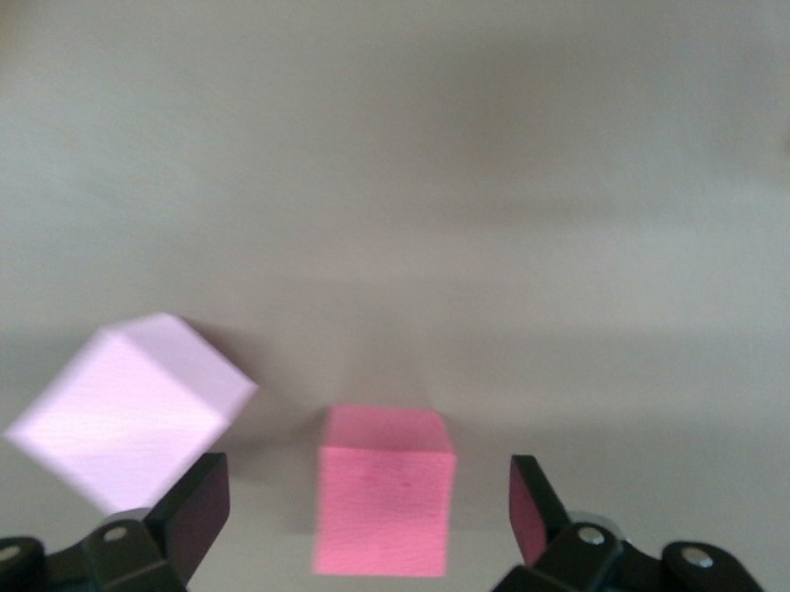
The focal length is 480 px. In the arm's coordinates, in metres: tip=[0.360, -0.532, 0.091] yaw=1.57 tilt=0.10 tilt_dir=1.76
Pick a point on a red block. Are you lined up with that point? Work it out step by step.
Red block: pixel (384, 491)
Spot straight below the gripper: (364, 433)
Offset right in the image ≈ 0.008 m
Offset up in the image ≈ -0.022 m
Image right, in the arm's axes = (cos(yaw), sin(yaw)) = (cos(1.57), sin(1.57)) = (0.001, 1.000)
Image up, in the arm's axes = (-sin(yaw), cos(yaw)) = (-1.000, 0.001)
Move = offset right × image right + offset up × image up = 0.008 × (0.001, 1.000) + (-0.022) × (-1.000, 0.001) = (0.022, 0.008) m
Goal = tip + move = (0.360, -0.532) + (0.022, 0.008) = (0.382, -0.524) m
Distance to move = √(0.022² + 0.008²) = 0.023 m
Lined up (within 0.02 m)? 0.023 ≥ 0.02, so no
